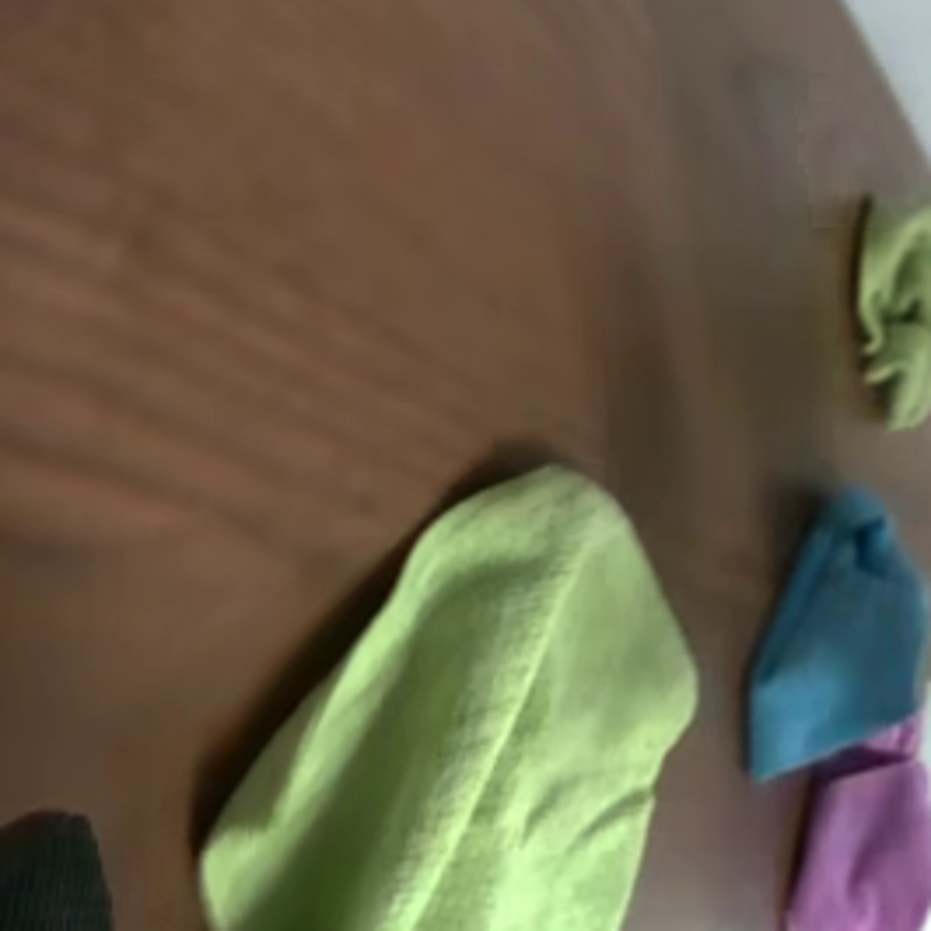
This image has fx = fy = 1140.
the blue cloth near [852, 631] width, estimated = 87 millimeters
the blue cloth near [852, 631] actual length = 161 millimeters
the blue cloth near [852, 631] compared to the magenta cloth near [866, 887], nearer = the blue cloth
